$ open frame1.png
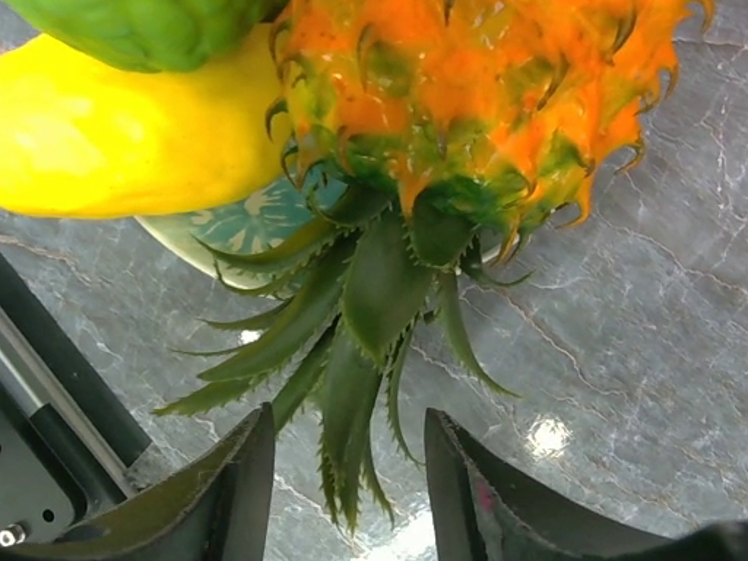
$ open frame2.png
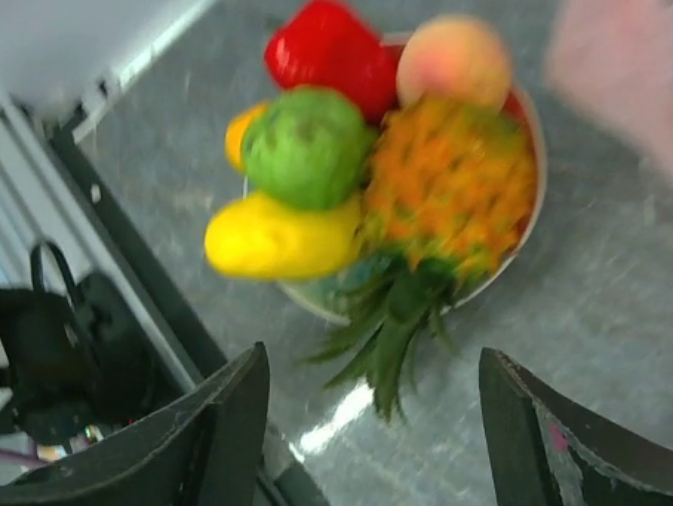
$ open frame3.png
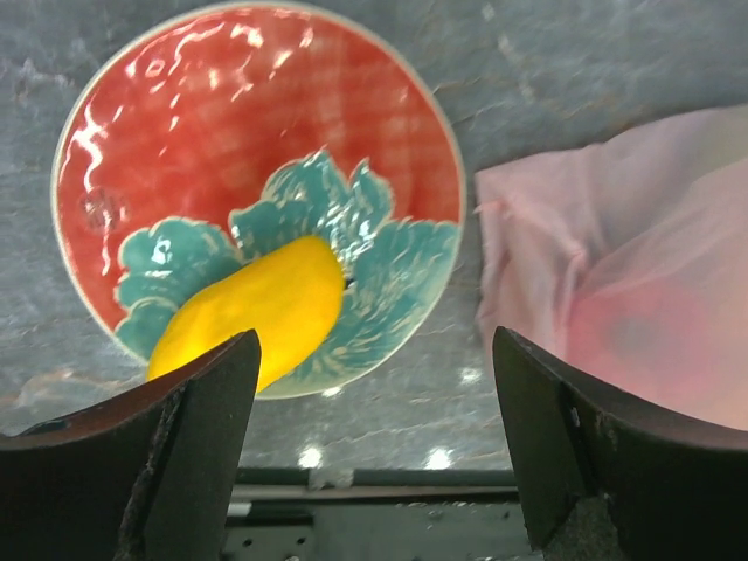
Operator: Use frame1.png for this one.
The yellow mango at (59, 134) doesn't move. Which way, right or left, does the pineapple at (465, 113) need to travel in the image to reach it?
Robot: left
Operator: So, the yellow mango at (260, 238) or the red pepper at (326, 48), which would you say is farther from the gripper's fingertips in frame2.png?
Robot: the red pepper
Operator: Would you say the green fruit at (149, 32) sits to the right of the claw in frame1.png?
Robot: no
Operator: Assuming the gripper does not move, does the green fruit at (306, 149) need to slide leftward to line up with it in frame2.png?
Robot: no
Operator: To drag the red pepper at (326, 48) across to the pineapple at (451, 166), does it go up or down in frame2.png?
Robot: down
